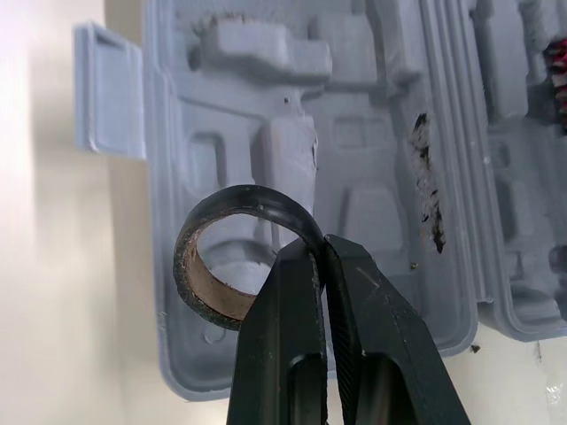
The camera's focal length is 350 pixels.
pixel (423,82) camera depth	13.9 centimetres
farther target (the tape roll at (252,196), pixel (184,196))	Pixel (184,196)
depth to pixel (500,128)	15.2 centimetres
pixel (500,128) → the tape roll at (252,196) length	13.2 centimetres
